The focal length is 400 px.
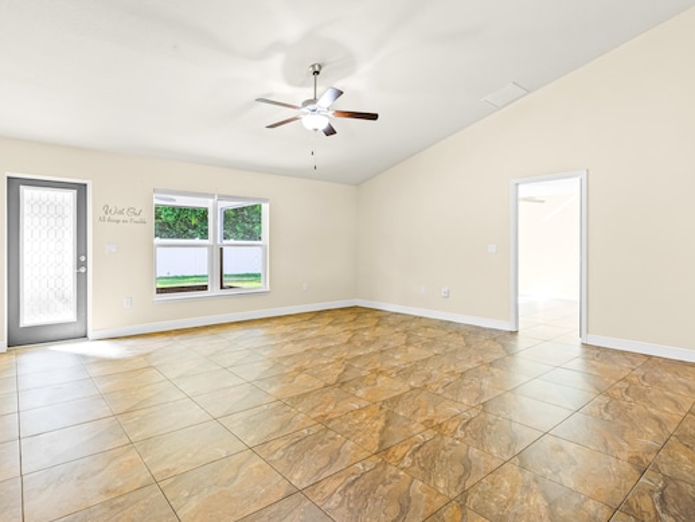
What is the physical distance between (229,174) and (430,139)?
336cm

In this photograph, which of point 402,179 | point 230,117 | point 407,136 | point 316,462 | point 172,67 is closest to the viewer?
point 316,462

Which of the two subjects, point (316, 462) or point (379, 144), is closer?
point (316, 462)

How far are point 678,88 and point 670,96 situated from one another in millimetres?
99

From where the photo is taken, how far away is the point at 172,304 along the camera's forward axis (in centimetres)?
591

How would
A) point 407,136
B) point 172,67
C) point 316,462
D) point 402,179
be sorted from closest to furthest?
point 316,462
point 172,67
point 407,136
point 402,179

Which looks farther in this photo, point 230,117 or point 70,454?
point 230,117

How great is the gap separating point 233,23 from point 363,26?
3.76ft

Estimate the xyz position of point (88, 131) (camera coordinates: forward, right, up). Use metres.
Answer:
(4.62, -3.08, 1.54)

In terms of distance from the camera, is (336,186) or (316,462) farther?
(336,186)

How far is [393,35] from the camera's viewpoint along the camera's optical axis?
3768 millimetres

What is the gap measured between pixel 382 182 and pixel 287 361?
455 centimetres

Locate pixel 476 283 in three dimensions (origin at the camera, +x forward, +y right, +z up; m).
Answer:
(6.35, 2.03, -0.35)

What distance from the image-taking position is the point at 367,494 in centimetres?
203

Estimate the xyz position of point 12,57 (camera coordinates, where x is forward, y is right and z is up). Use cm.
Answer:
(320, -277, 169)

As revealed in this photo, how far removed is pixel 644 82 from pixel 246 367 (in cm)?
556

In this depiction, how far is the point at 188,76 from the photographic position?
384 cm

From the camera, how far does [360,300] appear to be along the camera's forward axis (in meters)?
8.37

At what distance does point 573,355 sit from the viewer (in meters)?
4.68

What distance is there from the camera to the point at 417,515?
1.87 meters

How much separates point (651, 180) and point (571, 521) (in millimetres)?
4383

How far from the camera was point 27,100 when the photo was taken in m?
3.84

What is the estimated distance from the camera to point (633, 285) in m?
4.89
